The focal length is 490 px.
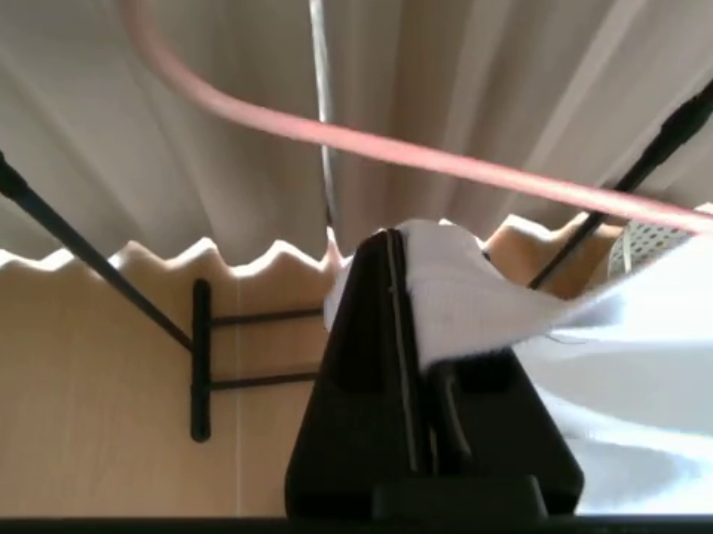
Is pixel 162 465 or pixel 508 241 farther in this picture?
pixel 508 241

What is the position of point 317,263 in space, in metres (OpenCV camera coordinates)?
(-0.108, -0.011, 1.353)

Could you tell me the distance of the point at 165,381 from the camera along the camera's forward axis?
122.0 cm

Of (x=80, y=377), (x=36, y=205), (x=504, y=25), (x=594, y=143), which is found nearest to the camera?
(x=36, y=205)

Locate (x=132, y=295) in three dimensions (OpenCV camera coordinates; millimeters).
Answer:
(-380, 49, 827)

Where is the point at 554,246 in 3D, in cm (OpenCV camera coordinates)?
(57.6, -5.9, 138.2)

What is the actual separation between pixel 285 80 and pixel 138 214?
53.8 cm

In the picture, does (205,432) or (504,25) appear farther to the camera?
(205,432)

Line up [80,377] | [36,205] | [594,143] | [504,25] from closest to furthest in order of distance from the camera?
[36,205]
[504,25]
[594,143]
[80,377]

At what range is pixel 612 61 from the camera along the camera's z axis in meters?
0.86

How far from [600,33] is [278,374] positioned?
3.222 ft

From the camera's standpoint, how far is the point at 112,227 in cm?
121.8

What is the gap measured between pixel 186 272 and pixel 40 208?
79.8 centimetres

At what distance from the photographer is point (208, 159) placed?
3.043 feet

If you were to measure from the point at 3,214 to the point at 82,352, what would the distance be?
38.5 centimetres

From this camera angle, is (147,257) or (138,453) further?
(147,257)

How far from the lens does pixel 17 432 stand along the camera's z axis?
45.91 inches

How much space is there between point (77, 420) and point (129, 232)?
0.48 m

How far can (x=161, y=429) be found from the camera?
116.9 cm

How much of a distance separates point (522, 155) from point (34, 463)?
4.264ft

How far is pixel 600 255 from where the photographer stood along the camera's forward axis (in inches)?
53.77

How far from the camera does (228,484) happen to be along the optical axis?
1.12m

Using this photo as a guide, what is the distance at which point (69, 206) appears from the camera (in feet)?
3.52
